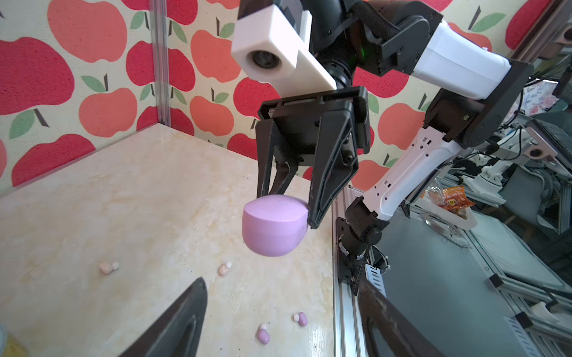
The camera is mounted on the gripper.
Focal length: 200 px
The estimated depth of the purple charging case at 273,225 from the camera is 11.5 cm.
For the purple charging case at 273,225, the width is 4.1 cm.
